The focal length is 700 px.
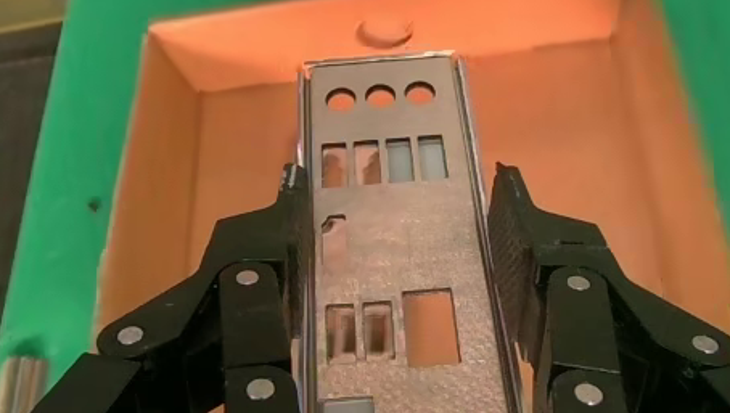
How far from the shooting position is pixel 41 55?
388 mm

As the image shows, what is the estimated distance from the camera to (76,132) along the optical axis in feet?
1.02

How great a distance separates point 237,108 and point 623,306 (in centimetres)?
21.6

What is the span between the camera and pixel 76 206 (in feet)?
0.97

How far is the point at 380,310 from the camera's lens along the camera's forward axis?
0.485 ft

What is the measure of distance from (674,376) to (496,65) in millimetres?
201

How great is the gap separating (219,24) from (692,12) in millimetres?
190

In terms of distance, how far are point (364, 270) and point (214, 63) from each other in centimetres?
16.9

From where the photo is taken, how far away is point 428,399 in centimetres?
13.6

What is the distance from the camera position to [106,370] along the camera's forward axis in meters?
0.10

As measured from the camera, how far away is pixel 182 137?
11.33 inches

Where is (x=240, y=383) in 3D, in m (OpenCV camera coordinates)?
(-0.017, 0.024, 0.097)

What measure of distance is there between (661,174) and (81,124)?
244 mm

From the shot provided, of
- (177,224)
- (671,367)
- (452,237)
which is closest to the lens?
(671,367)

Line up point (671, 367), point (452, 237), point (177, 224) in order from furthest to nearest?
1. point (177, 224)
2. point (452, 237)
3. point (671, 367)

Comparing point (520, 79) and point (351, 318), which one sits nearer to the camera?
point (351, 318)

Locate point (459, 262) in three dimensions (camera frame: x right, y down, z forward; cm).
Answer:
(2.1, 1.2, 15.4)

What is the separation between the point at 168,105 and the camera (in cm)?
28.3

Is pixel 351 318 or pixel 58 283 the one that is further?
pixel 58 283

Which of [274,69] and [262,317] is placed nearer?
[262,317]

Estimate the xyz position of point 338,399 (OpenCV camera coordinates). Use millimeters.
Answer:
(-5, 37, 137)

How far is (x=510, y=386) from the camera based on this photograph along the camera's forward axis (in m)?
0.14

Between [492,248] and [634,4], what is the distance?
155 mm
